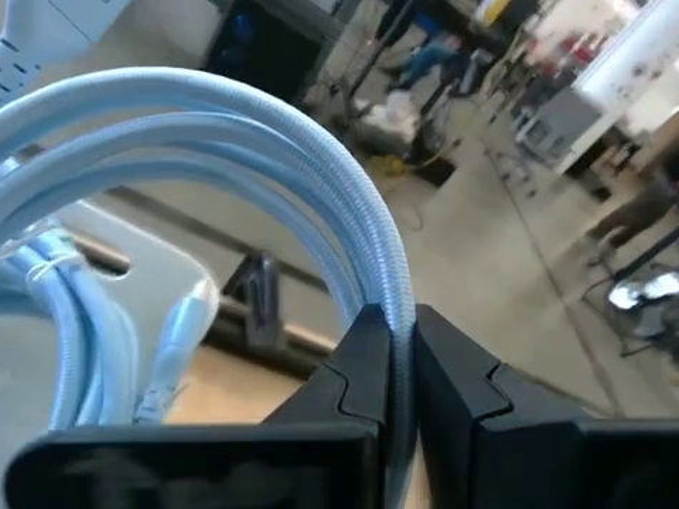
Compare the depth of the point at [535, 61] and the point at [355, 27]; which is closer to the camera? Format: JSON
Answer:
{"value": "point at [355, 27]"}
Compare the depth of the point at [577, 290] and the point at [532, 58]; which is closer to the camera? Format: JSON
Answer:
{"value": "point at [577, 290]"}
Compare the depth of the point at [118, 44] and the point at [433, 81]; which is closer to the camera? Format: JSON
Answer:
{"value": "point at [118, 44]"}
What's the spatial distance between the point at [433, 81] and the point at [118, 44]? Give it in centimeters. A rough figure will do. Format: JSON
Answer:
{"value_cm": 202}
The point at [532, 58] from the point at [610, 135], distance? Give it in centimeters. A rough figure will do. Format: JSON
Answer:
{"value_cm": 116}
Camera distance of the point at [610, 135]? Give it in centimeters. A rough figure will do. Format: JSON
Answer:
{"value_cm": 468}
